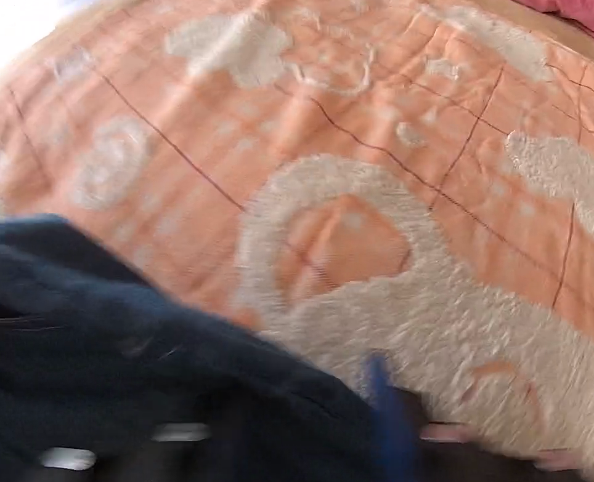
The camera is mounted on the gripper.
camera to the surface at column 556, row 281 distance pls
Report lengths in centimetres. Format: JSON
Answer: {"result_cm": 15.0}
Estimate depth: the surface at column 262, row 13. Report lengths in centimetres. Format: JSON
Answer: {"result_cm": 29.8}
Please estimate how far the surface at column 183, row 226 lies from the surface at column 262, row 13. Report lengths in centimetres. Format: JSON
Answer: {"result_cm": 23.5}
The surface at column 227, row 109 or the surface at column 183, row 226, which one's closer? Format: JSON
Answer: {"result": "surface at column 183, row 226"}
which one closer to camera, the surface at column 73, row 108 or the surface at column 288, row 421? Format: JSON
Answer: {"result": "surface at column 288, row 421"}
